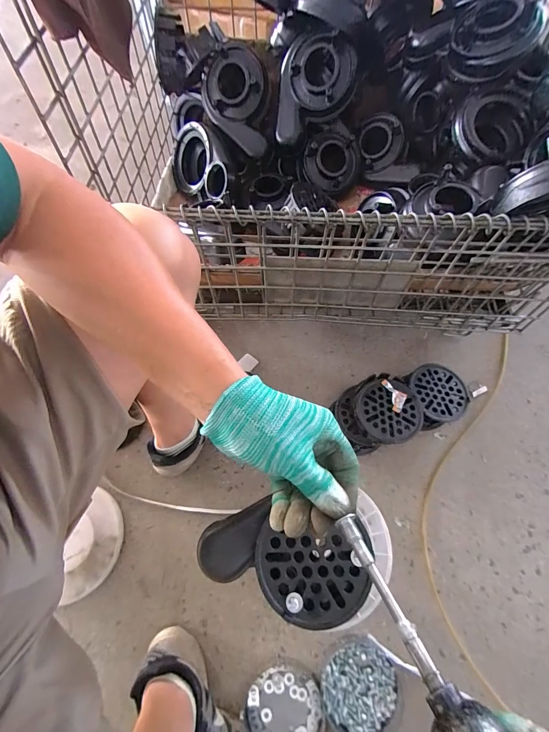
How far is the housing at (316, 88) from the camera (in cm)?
65.6
